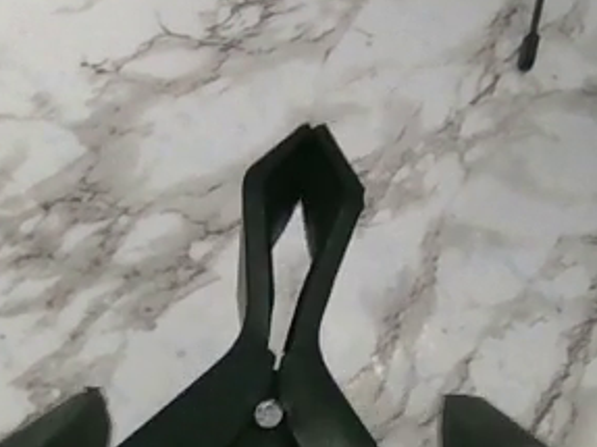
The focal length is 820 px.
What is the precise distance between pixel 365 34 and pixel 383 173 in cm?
9.7

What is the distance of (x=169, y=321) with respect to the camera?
424 mm

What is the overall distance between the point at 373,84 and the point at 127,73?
0.145 metres

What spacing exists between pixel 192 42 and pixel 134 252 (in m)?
0.139

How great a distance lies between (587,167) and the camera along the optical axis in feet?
1.642

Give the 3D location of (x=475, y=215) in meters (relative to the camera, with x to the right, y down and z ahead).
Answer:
(0.103, -0.004, 0.475)

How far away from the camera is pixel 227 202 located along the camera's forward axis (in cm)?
45.8

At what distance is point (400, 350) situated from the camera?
434mm

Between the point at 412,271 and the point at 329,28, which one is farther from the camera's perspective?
the point at 329,28

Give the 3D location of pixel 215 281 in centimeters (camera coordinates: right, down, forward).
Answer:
(-4.4, 3.2, 43.7)

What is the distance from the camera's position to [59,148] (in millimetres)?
458

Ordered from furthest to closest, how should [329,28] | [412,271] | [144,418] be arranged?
1. [329,28]
2. [412,271]
3. [144,418]

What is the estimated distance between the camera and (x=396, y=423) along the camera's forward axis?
41.6 centimetres

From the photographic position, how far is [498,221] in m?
0.476

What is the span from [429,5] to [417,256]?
176mm

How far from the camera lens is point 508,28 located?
538 mm

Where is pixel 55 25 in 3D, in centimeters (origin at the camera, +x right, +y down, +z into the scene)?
(-14.2, -11.4, 49.2)

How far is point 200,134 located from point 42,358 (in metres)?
0.154

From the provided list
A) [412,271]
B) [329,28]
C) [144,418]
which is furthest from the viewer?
[329,28]

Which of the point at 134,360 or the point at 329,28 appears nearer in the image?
the point at 134,360

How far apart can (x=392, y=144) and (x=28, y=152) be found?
20.6 cm

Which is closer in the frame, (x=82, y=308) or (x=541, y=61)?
(x=82, y=308)

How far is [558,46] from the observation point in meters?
0.537
